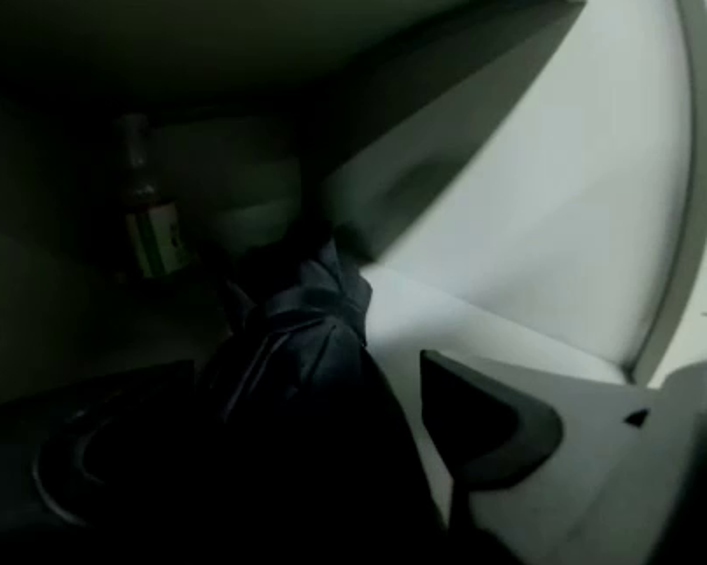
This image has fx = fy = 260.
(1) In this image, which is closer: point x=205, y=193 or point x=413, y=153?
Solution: Of point x=205, y=193 and point x=413, y=153, the camera is closer to point x=413, y=153.
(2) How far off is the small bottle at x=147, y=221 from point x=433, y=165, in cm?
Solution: The real-world distance between point x=433, y=165 and the small bottle at x=147, y=221 is approximately 27.8cm.
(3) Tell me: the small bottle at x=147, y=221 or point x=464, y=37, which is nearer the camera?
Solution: Out of the small bottle at x=147, y=221 and point x=464, y=37, closest to the camera is point x=464, y=37.
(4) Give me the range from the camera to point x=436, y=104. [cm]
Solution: Point x=436, y=104 has a depth from the camera of 16.5cm.
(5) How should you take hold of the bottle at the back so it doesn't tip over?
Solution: Grip it gently around its body.
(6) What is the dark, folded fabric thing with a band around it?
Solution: It looks like a folded umbrella.
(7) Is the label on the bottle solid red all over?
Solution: No, it's pale with a green stripe.
